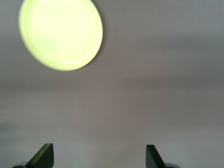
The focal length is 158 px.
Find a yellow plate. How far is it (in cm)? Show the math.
Location: (60, 30)
Edges: (20, 31), (102, 31)
Span in the image = 102 - 20 = 82 px
Physical span ≈ 18.9 cm
Depth = focal length * physical span / span in the image = 158 * 18.9 / 82 = 36.4 cm
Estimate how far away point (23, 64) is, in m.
0.410
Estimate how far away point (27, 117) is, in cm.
48.9
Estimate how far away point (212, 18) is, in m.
0.361
